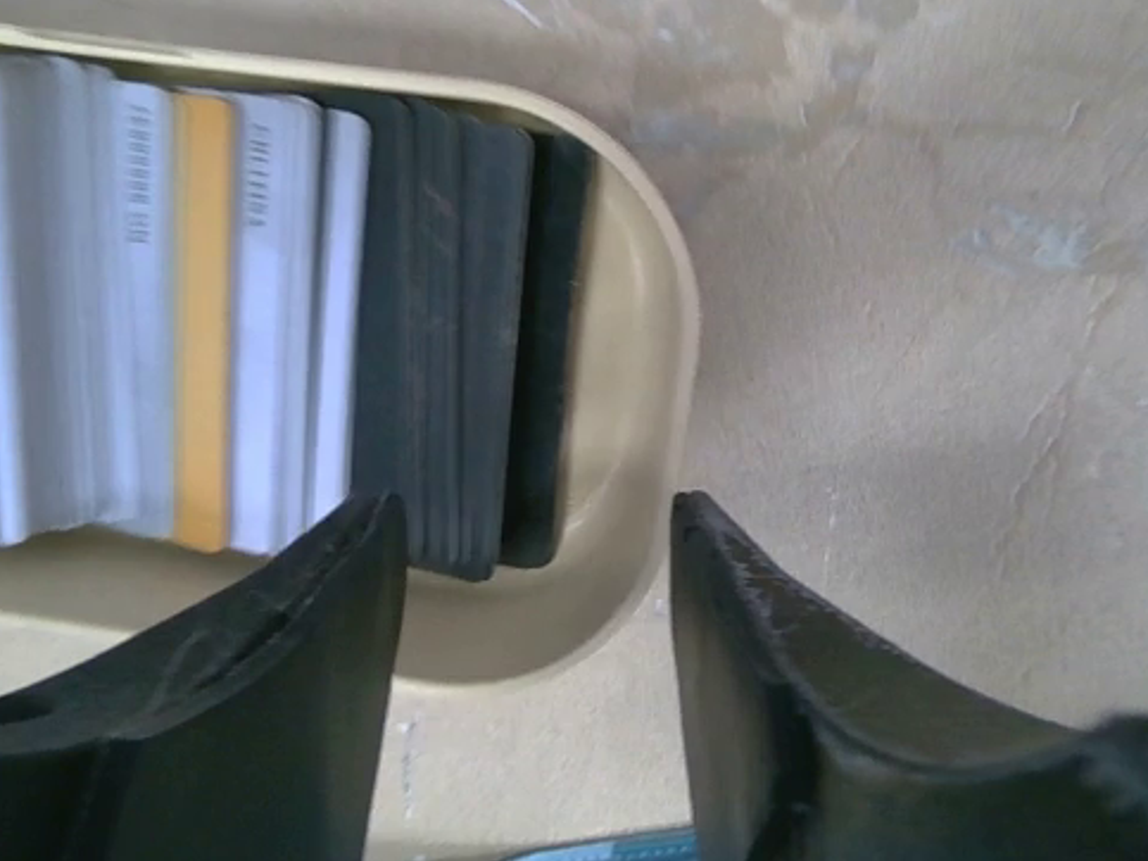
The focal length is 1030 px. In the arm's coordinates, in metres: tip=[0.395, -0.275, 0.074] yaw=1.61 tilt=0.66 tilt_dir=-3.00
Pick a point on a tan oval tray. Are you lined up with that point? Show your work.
Tan oval tray: pixel (640, 298)
Going straight down, the gripper lands at: (565, 434)
Error right in the picture ≈ 0.014 m
Error up in the picture ≈ 0.024 m
Picture right, in the arm's axes = (cos(yaw), sin(yaw)) = (cos(1.61), sin(1.61)) = (-0.039, 0.999)
Picture up, in the arm's axes = (-sin(yaw), cos(yaw)) = (-0.999, -0.039)
Move = error right · picture right + error up · picture up = 0.014 · (-0.039, 0.999) + 0.024 · (-0.999, -0.039) = (-0.025, 0.013) m
Target = tip + move = (0.395, -0.275) + (-0.025, 0.013) = (0.370, -0.262) m
Distance to move = √((-0.025)² + 0.013²) = 0.028 m
Lined up (within 0.02 m)? 0.028 ≥ 0.02, so no
